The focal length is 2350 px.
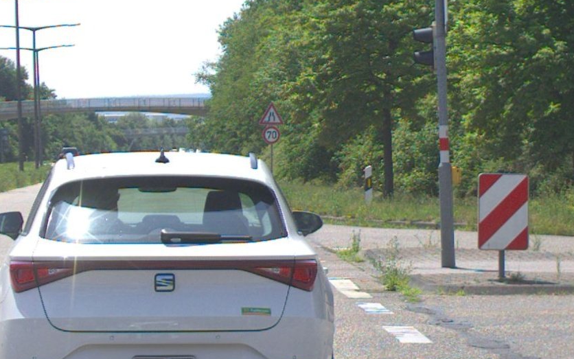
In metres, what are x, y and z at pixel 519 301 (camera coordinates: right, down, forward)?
(2.13, 1.12, 21.70)

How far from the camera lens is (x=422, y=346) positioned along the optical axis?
17096 millimetres

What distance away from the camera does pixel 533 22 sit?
48.9 meters

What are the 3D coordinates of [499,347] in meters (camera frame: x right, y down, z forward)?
(1.55, 1.22, 17.20)

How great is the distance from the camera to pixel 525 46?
50.0m

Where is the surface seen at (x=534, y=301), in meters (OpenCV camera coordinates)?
(2.28, 1.12, 21.69)

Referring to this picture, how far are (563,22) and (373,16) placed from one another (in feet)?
26.1

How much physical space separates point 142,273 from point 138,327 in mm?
249

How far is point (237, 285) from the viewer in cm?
1078

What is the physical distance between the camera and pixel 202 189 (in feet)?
36.6

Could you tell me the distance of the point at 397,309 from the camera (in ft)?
68.3

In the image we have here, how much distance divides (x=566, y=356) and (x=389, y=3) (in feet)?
132

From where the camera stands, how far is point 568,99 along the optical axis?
5175 centimetres

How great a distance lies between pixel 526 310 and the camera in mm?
20812

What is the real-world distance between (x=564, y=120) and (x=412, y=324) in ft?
101

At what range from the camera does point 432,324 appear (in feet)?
62.9
